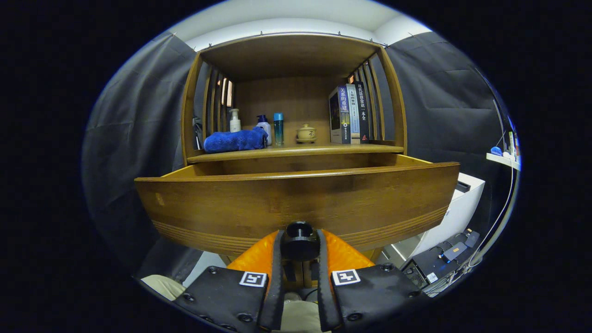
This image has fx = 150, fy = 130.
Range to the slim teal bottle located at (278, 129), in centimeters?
58
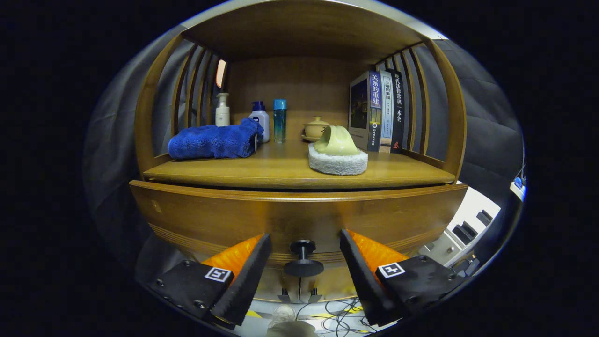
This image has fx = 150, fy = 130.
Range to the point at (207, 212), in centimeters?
13
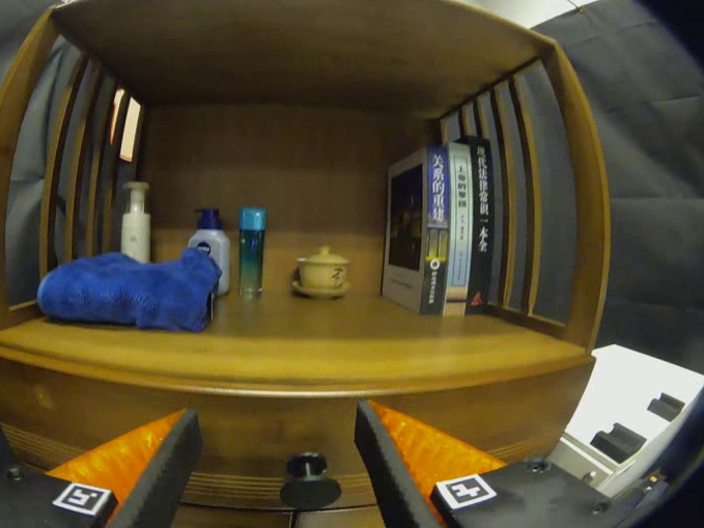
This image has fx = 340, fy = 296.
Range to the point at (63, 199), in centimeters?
28
